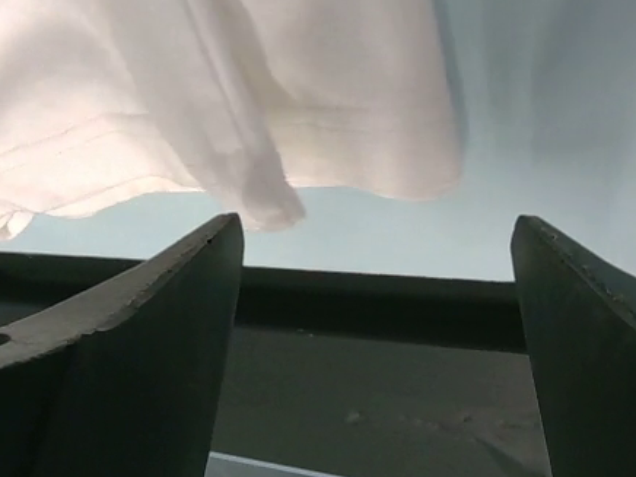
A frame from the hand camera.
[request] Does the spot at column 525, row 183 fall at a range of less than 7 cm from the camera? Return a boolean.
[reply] false
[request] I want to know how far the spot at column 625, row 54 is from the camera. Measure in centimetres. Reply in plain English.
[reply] Somewhere near 12.7 cm.
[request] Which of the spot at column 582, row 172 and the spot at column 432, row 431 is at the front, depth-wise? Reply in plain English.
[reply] Pretty sure it's the spot at column 582, row 172.
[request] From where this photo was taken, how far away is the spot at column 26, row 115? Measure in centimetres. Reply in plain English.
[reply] Roughly 20.7 cm from the viewpoint.
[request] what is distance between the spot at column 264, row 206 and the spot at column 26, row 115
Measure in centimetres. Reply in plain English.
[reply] 9.1 cm or so.
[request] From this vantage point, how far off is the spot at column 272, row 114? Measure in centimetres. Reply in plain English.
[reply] 17.2 cm or so.
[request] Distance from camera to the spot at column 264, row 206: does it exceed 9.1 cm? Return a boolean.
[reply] true
